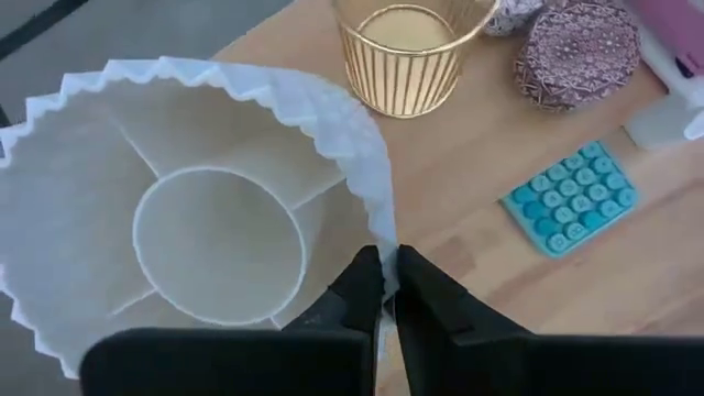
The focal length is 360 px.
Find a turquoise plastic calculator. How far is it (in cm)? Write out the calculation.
Pixel: (580, 196)
Endpoints: (525, 231), (622, 169)
Size in pixels = √((622 - 525)² + (231 - 169)²) = 115 px
Real size ≈ 11.1 cm
Distance from the camera = focal length · real size / size in pixels = 360 · 11.1 / 115 = 34.7 cm
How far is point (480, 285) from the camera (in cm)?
38.8
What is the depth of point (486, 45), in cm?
24.7
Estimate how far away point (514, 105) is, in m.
0.245
